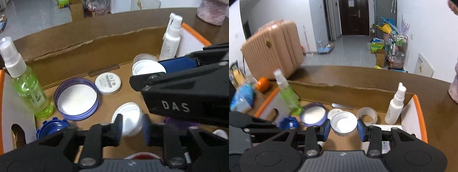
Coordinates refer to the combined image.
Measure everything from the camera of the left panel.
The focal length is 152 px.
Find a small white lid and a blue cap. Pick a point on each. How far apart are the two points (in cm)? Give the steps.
Small white lid: pixel (108, 83), depth ≈ 23.3 cm
Blue cap: pixel (52, 127), depth ≈ 16.7 cm
Offset across the image ≈ 8.3 cm
Depth offset = 23.3 − 16.7 = 6.6 cm
Total distance = √(offset across the image² + depth offset²) = √(8.3² + 6.6²) = 10.6 cm
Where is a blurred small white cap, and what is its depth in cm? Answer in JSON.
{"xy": [129, 120], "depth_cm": 15.2}
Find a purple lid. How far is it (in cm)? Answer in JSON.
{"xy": [76, 99], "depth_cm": 21.2}
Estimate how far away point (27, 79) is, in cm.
13.9
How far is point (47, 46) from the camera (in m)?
0.30
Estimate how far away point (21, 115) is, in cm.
15.5
